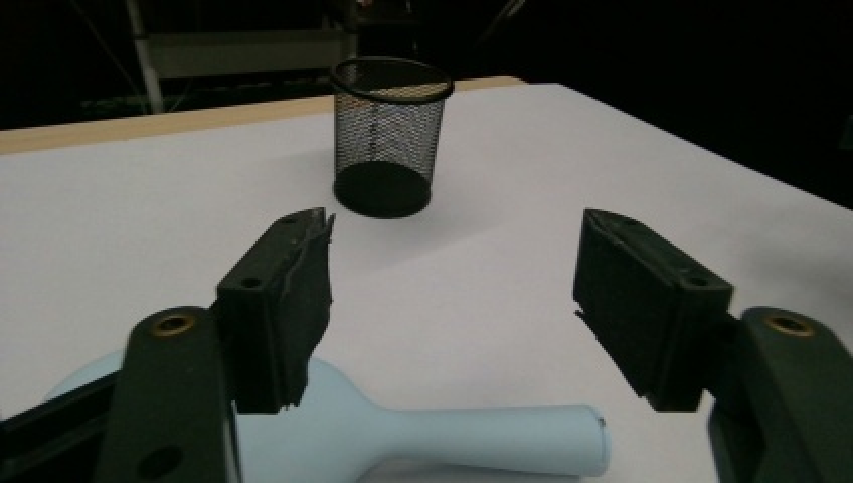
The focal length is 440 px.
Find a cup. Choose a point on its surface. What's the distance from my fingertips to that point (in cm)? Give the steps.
Where the fingertips would meet: at (465, 249), depth ≈ 11.2 cm
Cup: at (395, 125), depth ≈ 29.9 cm
Forward = object depth - fingertip depth = 29.9 - 11.2 = 18.7 cm
Right of the fingertips ≈ -3.1 cm
Down from the fingertips ≈ -8.1 cm
Total distance = sqrt(forward^2 + right^2 + down^2) = sqrt(18.7^2 + (-3.1)^2 + (-8.1)^2) = 20.6 cm
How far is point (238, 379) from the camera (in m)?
0.075
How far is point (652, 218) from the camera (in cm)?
40.0
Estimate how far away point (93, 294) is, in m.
0.249
